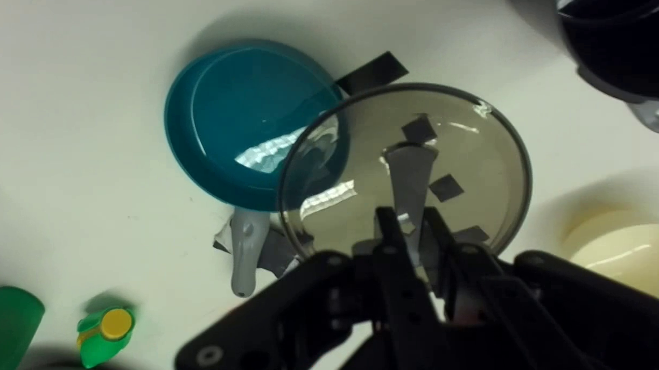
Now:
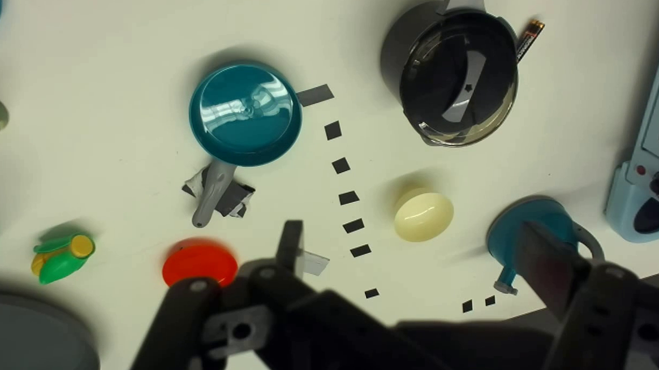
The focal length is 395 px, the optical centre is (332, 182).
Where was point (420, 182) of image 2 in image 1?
[612, 200]
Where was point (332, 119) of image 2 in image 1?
[414, 112]
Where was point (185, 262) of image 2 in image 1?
hidden
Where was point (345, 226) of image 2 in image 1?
hidden
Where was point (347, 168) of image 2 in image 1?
[458, 190]
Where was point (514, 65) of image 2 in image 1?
out of view
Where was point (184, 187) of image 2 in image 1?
[215, 243]
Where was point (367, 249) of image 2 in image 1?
hidden
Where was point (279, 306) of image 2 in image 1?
on the gripper
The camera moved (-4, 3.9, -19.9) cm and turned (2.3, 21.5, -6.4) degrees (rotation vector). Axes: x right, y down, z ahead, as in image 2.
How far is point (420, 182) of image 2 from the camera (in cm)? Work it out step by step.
In image 1: (612, 200)
Lens distortion: small
Corrected for the turn = (612, 200) rotated by (-2.3, -21.5, 6.4) degrees = (426, 231)
Disparity in y = 231 − 182 = 49 px
Pixels from centre = 231 − 182 = 49 px
Depth = (focal length × move down − pixels from centre × move ahead) / disparity = (395 × 3.9 − 49 × (-19.9)) / 49 = (1540.5 − (-975.1)) / 49 = 2515.6 / 49 = 51.3 cm
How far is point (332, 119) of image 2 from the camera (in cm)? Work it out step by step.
In image 1: (414, 112)
Lens distortion: small
Corrected for the turn = (414, 112) rotated by (-2.3, -21.5, 6.4) degrees = (271, 130)
Disparity in x = 271 − 332 = -61 px
Pixels from centre = 271 − 332 = -61 px
Depth = (focal length × move right − pixels from centre × move ahead) / disparity = (395 × (-4) − (-61) × (-19.9)) / (-61) = (-1580 − 1213.9) / (-61) = -2793.9 / (-61) = 45.8 cm
